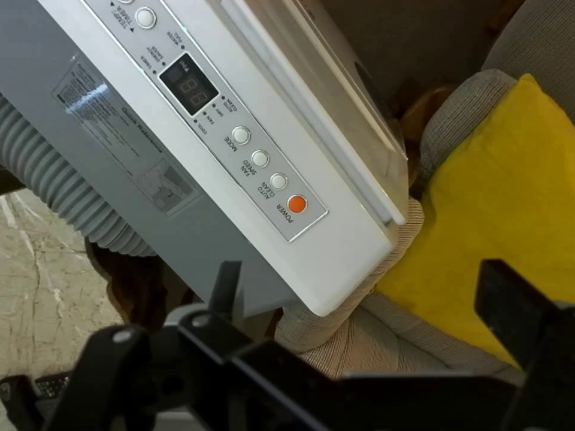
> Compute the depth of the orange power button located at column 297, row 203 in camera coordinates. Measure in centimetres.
39.1 centimetres
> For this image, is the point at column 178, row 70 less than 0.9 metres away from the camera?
Yes
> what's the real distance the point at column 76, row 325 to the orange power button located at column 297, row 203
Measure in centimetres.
61.4 centimetres
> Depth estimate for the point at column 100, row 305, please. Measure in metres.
0.781 metres
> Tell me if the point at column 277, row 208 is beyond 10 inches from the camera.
Yes
